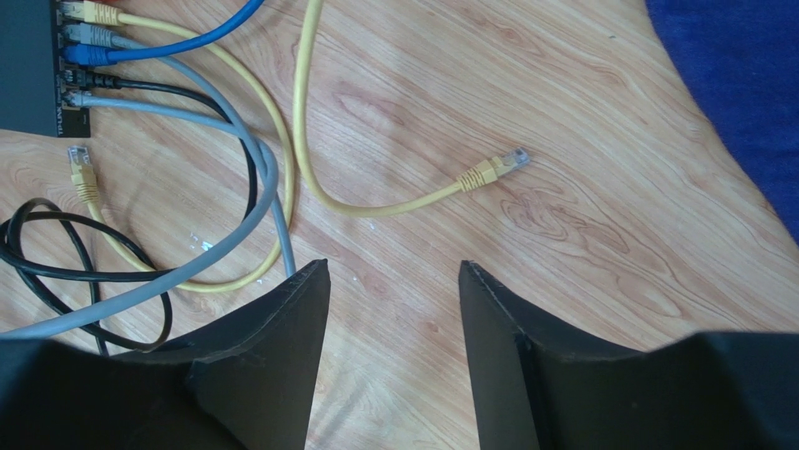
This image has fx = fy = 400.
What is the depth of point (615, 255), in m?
0.248
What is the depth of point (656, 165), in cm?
23.4
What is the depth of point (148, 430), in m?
0.049
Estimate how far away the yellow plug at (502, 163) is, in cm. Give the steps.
Real span ≈ 4.3 cm
Edge pixels: (460, 185), (526, 152)
Span in the image = √((526 - 460)² + (185 - 152)²) = 74 px
Depth = focal length · real span / span in the image = 400 · 4.3 / 74 = 23.2 cm
